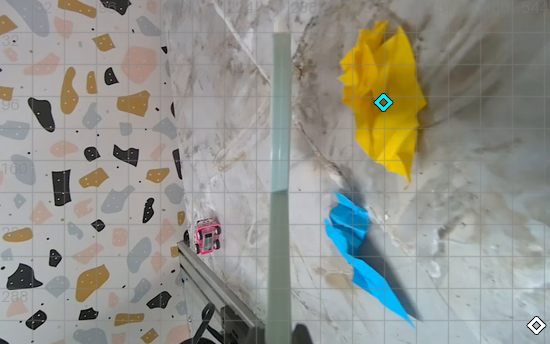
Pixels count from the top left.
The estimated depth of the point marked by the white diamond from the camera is 130mm.
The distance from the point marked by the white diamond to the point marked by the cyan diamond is 115mm.
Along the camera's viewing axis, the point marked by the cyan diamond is 170mm out.
